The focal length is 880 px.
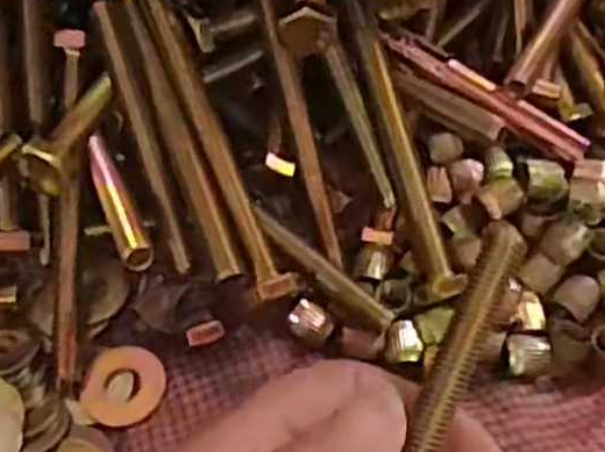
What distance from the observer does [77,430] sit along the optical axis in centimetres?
24.1

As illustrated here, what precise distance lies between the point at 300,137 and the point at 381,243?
4.1 cm

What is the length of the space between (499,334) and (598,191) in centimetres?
6.4

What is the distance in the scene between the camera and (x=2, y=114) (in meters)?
0.257

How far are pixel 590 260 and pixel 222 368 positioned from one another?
115 millimetres

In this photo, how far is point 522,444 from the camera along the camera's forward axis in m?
0.236

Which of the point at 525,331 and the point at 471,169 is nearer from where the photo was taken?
the point at 525,331

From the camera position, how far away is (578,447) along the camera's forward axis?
237 millimetres

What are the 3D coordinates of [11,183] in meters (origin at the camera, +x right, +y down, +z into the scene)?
(-0.086, -0.013, 0.256)

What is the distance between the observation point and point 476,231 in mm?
276

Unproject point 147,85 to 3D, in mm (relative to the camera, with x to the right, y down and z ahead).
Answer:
(-46, -42, 261)

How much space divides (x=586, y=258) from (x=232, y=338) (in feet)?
0.360

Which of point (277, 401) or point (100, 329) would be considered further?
point (100, 329)

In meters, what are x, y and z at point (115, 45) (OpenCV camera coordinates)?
(-0.056, -0.054, 0.260)

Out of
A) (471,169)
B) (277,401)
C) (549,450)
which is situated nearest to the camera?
(277,401)

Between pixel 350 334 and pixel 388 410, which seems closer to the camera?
pixel 388 410

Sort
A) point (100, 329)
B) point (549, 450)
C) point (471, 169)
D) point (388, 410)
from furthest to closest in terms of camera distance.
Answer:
point (471, 169), point (100, 329), point (549, 450), point (388, 410)

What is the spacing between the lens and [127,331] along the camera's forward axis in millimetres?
257

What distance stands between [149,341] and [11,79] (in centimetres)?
8.8

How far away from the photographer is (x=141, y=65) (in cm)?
26.3

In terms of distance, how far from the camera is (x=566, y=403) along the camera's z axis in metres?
0.252

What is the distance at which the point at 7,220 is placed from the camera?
256 millimetres
